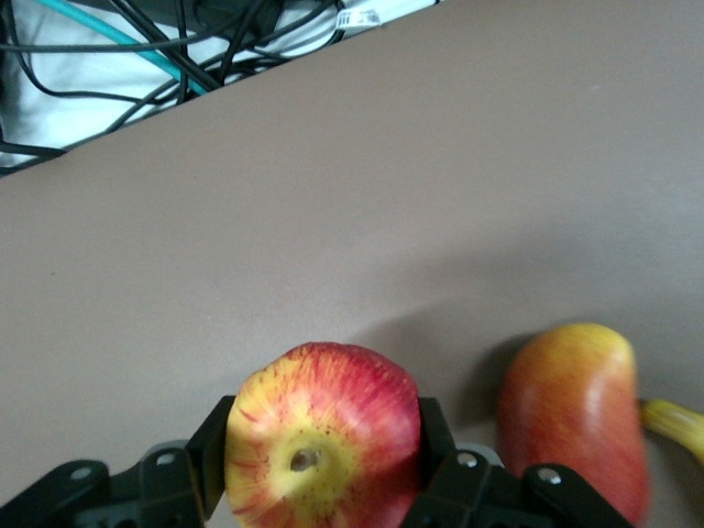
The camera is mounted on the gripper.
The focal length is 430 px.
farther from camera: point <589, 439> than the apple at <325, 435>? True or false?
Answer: True.
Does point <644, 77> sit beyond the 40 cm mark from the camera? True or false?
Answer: False.
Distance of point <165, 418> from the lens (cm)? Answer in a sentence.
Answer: Point <165, 418> has a depth from the camera of 27.0 cm.
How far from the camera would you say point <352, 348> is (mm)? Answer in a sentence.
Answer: Point <352, 348> is at a depth of 143 mm.
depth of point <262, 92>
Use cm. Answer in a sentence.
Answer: Measured from the camera, point <262, 92> is 28.6 cm away.
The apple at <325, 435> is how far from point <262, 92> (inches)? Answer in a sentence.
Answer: Going straight from point <262, 92> to the apple at <325, 435> covers 9.4 in.
